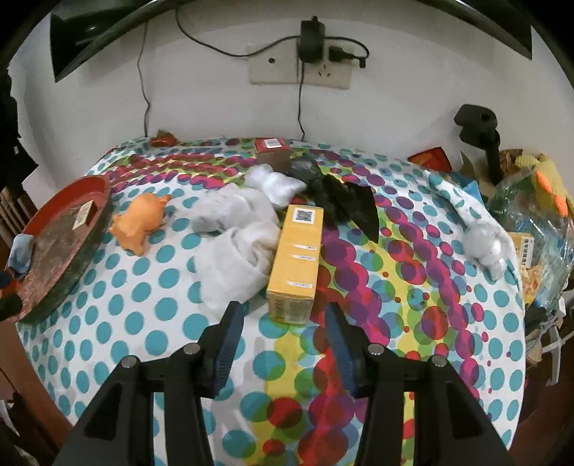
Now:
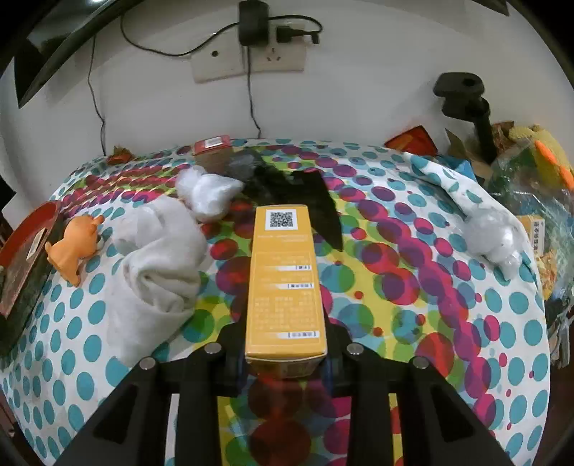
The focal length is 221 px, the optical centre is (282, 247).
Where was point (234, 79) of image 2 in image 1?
[286, 87]
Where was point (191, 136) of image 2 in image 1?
[237, 129]
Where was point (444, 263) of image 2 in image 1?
[445, 260]
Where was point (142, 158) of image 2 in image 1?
[189, 144]
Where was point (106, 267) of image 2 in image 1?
[173, 240]
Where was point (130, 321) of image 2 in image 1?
[235, 279]
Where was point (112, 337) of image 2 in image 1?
[209, 294]
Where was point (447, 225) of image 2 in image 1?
[451, 233]
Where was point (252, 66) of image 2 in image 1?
[305, 78]
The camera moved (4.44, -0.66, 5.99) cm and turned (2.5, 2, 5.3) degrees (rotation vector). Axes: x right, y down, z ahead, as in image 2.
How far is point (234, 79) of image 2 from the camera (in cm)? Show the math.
In image 1: (286, 87)
Lens distortion: too large to triangulate
Depth ≈ 25.6 cm
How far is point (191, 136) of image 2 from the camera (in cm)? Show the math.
In image 1: (237, 129)
Lens distortion: too large to triangulate
Depth ≈ 33.6 cm
